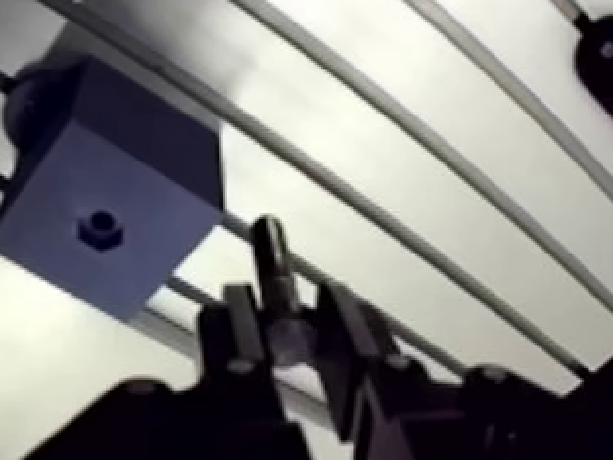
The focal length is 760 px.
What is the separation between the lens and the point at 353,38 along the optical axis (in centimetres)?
34.3

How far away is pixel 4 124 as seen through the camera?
330 mm

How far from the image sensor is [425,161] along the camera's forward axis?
385mm

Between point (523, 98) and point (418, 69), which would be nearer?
point (418, 69)

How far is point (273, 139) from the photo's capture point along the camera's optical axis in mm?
376

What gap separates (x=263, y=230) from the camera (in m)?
0.203

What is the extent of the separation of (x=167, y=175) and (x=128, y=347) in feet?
0.530

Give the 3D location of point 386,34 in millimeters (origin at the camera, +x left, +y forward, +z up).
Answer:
(-40, 345, 91)

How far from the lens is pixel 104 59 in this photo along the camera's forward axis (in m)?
0.330

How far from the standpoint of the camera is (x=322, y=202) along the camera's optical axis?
1.283ft

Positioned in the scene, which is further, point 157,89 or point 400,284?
point 400,284

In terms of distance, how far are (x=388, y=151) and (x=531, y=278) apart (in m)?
0.132

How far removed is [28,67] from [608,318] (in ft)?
1.261

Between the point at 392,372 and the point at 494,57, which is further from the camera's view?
the point at 494,57

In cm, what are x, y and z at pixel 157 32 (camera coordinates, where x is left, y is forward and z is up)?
(6.5, 32.7, 9.0)

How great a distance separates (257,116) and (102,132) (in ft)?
0.313

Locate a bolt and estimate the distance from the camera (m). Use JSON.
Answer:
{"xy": [273, 261], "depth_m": 0.192}

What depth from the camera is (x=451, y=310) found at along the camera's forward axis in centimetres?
44.6
